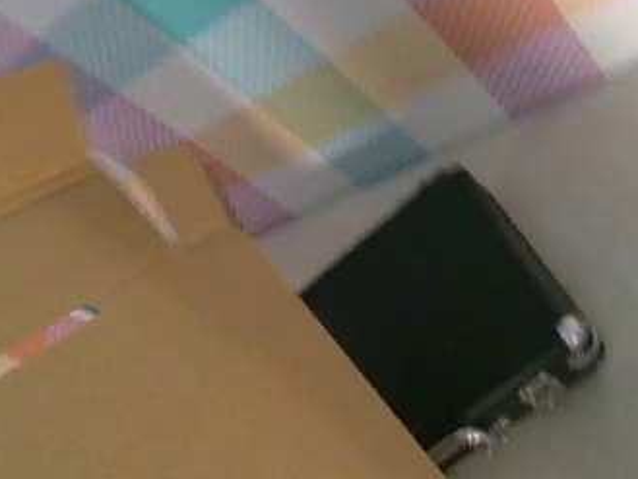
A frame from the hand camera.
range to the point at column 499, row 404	21.5in
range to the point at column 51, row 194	12.3in
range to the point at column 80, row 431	10.6in
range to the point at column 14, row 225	11.6in
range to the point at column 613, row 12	24.4in
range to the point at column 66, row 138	12.8in
